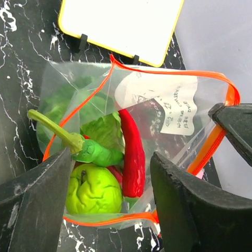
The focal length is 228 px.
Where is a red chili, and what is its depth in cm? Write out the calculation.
Location: (134, 158)
Endpoints: (131, 116), (134, 197)
Span in pixels = √((134 − 131)² + (197 − 116)²) = 81 px
Real span ≈ 8.7 cm
Depth = focal length × real span / span in pixels = 228 × 8.7 / 81 = 24.5 cm
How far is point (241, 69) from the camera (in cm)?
66.0
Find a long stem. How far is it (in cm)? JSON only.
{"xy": [74, 143], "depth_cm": 21.3}
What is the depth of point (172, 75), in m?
0.18
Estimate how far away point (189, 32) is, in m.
0.76
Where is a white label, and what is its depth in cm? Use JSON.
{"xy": [167, 105], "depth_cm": 20.1}
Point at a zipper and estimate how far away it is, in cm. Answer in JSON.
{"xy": [210, 144], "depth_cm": 18.8}
